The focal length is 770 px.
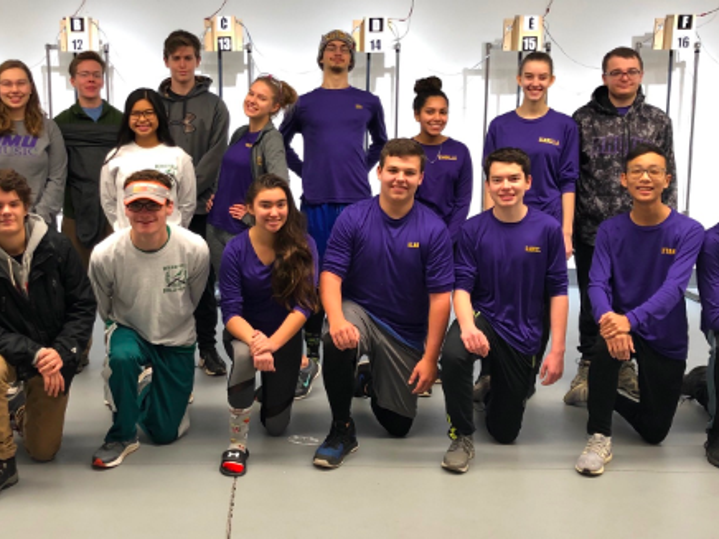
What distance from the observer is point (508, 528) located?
89.3 inches

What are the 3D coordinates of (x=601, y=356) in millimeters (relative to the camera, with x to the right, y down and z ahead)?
(841, 306, 2789)

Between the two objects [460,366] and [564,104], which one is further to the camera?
[564,104]

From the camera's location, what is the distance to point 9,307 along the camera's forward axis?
2439mm

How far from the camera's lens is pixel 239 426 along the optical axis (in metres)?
2.66

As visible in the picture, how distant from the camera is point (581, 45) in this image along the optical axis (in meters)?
5.73

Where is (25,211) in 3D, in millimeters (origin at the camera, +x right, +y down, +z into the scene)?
(-1103, -191, 2481)

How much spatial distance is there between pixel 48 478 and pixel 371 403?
1.21 m

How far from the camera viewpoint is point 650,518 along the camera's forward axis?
236 centimetres

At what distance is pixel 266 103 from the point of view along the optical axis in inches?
132

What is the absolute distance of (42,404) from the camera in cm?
256

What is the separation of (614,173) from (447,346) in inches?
49.5

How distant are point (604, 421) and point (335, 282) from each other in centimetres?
106

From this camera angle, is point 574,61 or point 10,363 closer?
point 10,363

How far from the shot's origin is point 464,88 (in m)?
5.76

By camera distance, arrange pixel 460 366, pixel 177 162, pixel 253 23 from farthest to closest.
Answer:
pixel 253 23, pixel 177 162, pixel 460 366

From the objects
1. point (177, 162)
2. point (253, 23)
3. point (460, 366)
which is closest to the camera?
point (460, 366)

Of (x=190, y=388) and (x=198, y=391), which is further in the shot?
(x=198, y=391)

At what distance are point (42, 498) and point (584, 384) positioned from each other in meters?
2.25

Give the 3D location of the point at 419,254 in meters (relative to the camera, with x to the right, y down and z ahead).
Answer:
(0.21, -0.05, 2.82)

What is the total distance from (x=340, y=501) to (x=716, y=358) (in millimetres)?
1449

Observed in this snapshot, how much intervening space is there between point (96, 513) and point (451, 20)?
447cm

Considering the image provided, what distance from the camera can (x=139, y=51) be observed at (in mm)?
5437
